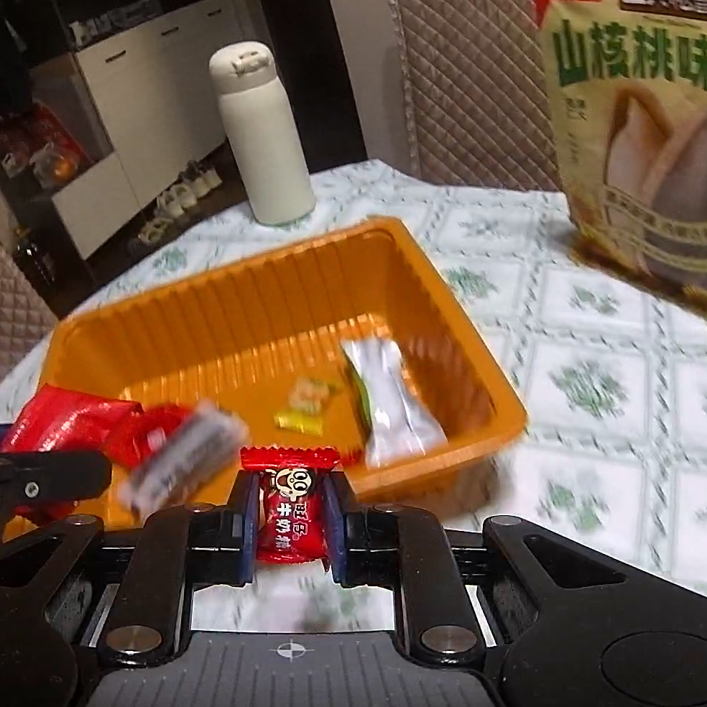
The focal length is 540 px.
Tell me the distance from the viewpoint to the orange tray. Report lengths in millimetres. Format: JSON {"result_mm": 397}
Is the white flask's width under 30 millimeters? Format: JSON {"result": false}
